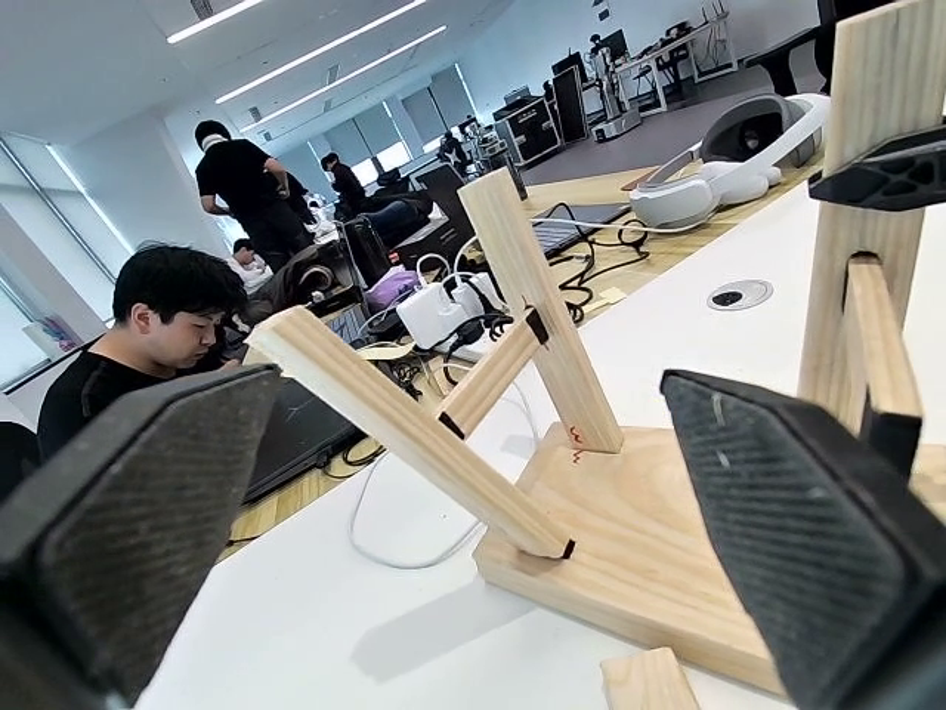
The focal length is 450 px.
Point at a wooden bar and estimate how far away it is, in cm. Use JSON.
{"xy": [293, 339], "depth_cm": 17.0}
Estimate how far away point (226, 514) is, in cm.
7.6
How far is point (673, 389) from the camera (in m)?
0.090
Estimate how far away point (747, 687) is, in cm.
20.7
